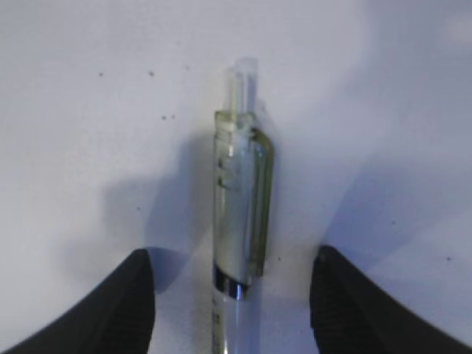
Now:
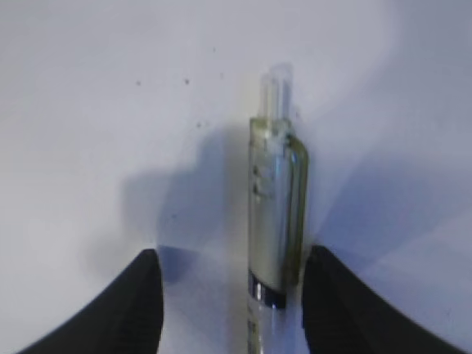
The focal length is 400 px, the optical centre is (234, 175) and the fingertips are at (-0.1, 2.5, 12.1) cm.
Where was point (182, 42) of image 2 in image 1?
[146, 34]
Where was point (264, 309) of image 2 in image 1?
[228, 300]
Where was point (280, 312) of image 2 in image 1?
[245, 303]
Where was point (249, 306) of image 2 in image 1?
[214, 299]
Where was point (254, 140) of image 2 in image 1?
[219, 133]
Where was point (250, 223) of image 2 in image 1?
[215, 216]
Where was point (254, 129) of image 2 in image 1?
[219, 122]
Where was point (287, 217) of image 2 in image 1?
[252, 209]
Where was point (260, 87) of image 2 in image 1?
[225, 81]
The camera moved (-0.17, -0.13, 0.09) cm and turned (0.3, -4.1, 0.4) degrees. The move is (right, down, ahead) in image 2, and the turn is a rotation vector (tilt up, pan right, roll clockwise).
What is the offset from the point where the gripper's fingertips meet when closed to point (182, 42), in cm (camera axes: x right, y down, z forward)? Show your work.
Same point in image 1: (146, 34)
Lens distortion: small
With the camera's turn undone = (146, 34) rotated by (-0.3, 4.1, -0.4) degrees = (175, 39)
Disparity in x = 175 − 182 = -7 px, too small to triangulate
Depth by eye ≈ 10.7 cm
Right of the camera = (x − centre x) × depth / focal length = (182 − 234) × 10.7 / 400 = -1.4 cm
Down from the camera = (y − centre y) × depth / focal length = (42 − 175) × 10.7 / 400 = -3.6 cm
Offset = (right, down, depth) − fingertips = (-1.4, -3.6, 10.7) − (-0.1, 2.5, 12.1) = (-1.3, -6.1, -1.4) cm
Would the fingertips close on that exact spot? no
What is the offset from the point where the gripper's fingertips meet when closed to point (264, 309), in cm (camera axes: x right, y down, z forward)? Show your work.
Same point in image 1: (228, 300)
Lens distortion: small
With the camera's turn undone = (228, 300) rotated by (-0.3, 4.1, -0.4) degrees = (258, 302)
Disparity in y = 302 − 309 = -7 px, too small to triangulate
Depth by eye ≈ 11.5 cm
Right of the camera = (x − centre x) × depth / focal length = (264 − 234) × 11.5 / 400 = 0.9 cm
Down from the camera = (y − centre y) × depth / focal length = (309 − 175) × 11.5 / 400 = 3.9 cm
Offset = (right, down, depth) − fingertips = (0.9, 3.9, 11.5) − (-0.1, 2.5, 12.1) = (1.0, 1.4, -0.6) cm
Would the fingertips close on that exact spot? yes
